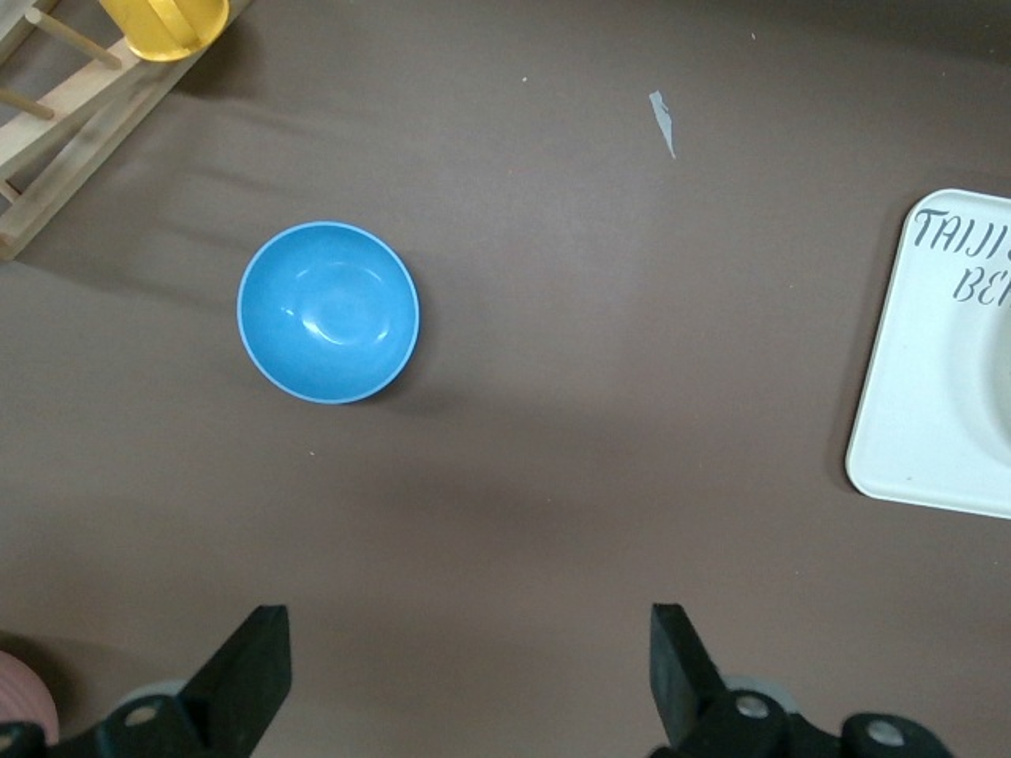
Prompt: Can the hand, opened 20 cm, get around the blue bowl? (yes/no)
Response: Yes.

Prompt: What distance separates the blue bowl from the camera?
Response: 49.2 cm.

